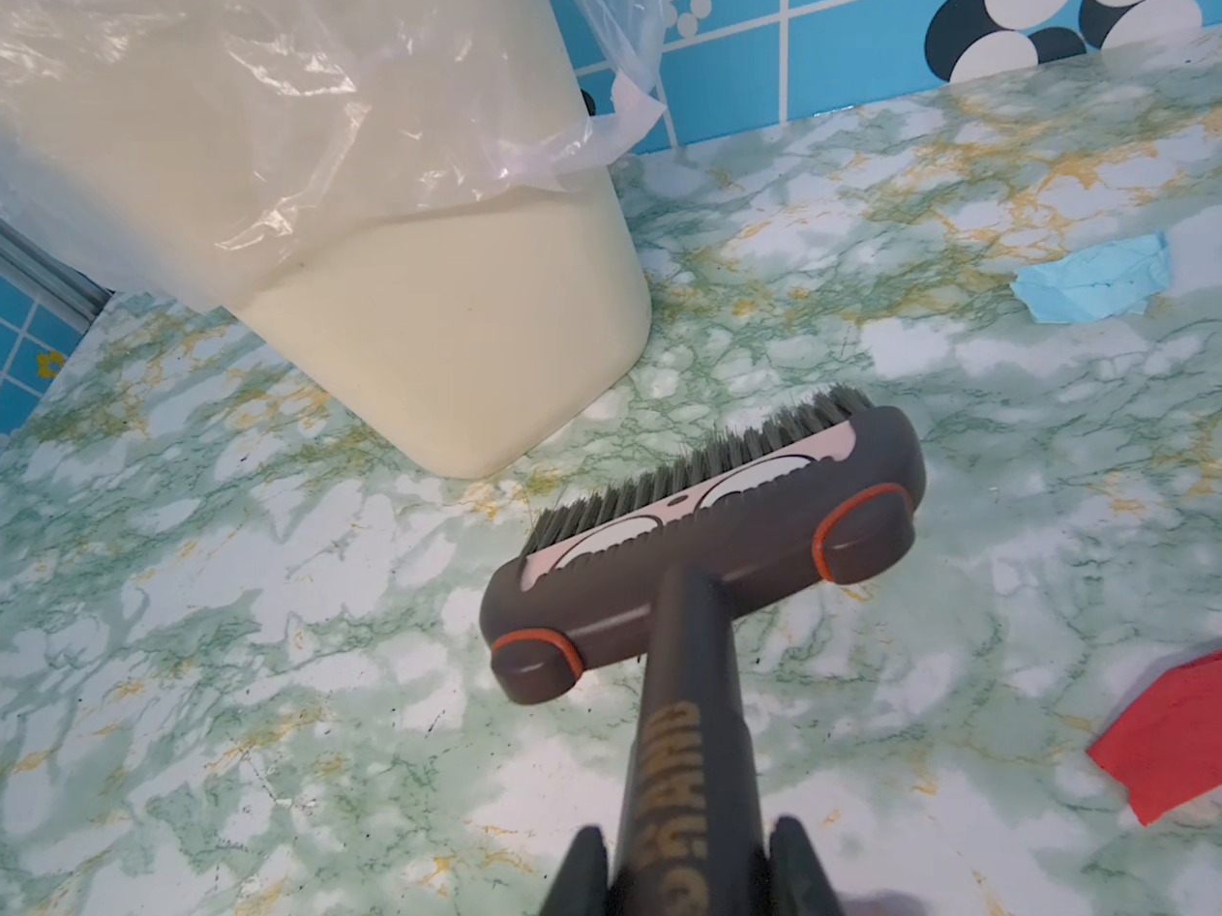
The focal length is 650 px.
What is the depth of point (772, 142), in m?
0.486
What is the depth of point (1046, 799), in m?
0.243
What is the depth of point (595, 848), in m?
0.082
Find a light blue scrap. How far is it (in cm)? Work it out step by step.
Pixel: (1104, 280)
Endpoints: (1021, 300), (1170, 266)
Size in pixels = √((1170 - 1021)² + (300 - 266)²) = 153 px
True size ≈ 7.2 cm
Distance = focal length · true size / size in pixels = 650 · 7.2 / 153 = 30.6 cm
